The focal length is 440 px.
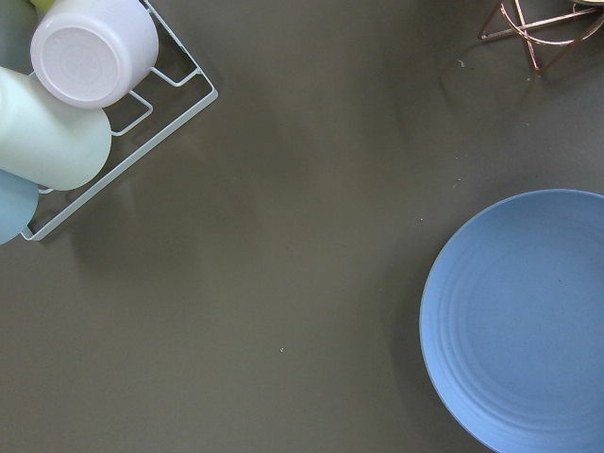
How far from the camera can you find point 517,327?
14.94 inches

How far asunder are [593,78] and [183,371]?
1.483ft

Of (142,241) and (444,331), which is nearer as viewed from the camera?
(444,331)

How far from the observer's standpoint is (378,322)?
0.39 metres

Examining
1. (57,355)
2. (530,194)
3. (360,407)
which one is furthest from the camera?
(57,355)

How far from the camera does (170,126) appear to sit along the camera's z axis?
1.339 ft

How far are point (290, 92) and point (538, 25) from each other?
0.23 metres

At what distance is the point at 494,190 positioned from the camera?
39.0cm

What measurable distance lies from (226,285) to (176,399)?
0.12 m

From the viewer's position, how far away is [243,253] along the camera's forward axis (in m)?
0.41

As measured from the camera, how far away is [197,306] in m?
0.41

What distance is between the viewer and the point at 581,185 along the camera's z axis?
1.260 ft

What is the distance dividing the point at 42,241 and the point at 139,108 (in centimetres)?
15.8

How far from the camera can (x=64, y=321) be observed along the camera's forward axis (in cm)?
41.6

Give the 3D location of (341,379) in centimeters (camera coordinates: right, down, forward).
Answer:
(3.4, 13.5, 39.2)

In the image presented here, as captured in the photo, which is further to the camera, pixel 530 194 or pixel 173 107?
pixel 173 107

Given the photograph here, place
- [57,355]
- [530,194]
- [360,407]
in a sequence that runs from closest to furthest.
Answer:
[530,194]
[360,407]
[57,355]

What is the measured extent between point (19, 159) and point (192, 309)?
0.624 feet

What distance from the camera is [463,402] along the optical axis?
372 mm

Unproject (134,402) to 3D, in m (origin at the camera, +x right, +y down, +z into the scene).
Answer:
(-0.155, 0.161, 0.406)

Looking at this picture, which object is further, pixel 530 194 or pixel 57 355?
pixel 57 355

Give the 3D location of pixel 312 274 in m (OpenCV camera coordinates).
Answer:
(0.009, 0.041, 0.399)

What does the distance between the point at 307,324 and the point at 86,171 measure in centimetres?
22.0
